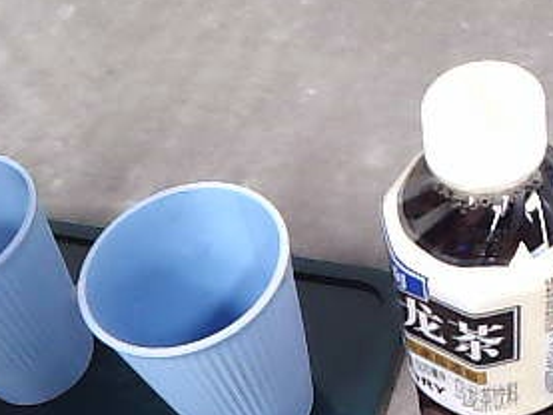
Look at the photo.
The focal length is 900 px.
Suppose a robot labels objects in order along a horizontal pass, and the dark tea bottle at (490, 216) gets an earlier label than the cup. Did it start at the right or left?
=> Right
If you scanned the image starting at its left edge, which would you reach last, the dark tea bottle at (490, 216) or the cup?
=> The dark tea bottle
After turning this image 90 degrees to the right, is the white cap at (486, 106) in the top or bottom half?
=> Bottom
